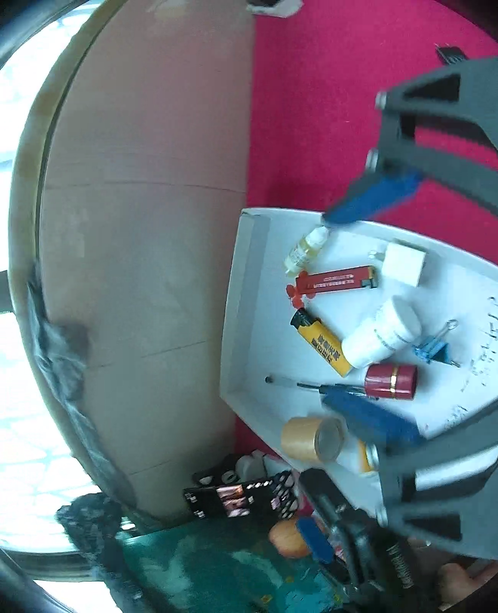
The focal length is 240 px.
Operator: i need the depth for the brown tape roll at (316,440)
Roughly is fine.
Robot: approx. 189 millimeters
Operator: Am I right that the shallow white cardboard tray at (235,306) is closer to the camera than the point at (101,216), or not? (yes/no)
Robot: no
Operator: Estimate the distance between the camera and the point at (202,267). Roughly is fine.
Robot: approx. 270 millimeters
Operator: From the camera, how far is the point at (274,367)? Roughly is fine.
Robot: approx. 279 millimeters
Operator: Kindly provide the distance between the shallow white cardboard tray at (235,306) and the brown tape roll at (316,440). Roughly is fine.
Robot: approx. 170 millimeters
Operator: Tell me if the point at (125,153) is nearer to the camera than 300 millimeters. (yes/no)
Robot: yes
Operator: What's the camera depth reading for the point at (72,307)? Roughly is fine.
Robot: approx. 180 millimeters
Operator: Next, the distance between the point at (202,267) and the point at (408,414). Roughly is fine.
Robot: approx. 266 millimeters
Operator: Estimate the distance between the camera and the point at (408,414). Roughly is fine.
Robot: approx. 160 millimeters
